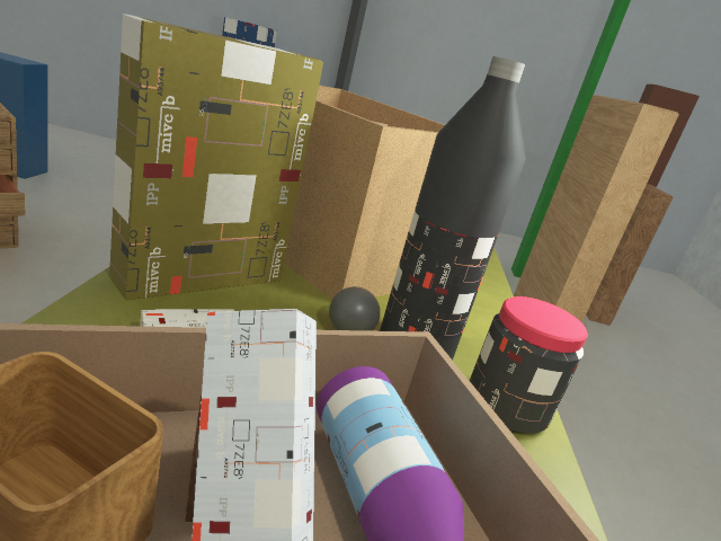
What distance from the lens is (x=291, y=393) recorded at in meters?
0.237

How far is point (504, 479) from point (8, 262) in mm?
1922

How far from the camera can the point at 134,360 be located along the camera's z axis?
0.368m

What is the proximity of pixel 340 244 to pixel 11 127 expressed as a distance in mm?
1604

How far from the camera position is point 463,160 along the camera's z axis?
466mm

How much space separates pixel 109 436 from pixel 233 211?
12.17 inches

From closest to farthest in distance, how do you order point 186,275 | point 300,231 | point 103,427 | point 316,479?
point 103,427 < point 316,479 < point 186,275 < point 300,231

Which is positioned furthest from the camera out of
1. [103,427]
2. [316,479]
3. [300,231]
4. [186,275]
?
[300,231]

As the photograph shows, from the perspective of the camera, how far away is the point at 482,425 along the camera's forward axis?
373 millimetres

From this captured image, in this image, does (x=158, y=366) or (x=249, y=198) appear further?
(x=249, y=198)

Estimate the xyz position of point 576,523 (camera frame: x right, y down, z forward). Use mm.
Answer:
(122, 143, 293)

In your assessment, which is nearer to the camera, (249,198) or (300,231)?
(249,198)

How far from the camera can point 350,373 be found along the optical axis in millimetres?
394

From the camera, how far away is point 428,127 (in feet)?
2.457

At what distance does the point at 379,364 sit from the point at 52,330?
24.8cm

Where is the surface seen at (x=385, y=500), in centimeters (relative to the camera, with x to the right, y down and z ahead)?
(1.5, 13.5, 30.3)

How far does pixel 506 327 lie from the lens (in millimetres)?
470

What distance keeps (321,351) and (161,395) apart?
0.125m

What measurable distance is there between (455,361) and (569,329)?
150 mm

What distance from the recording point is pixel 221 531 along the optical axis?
227 mm

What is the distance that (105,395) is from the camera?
0.299 meters

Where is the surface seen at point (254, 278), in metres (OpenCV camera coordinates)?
(-0.130, 0.010, 0.631)
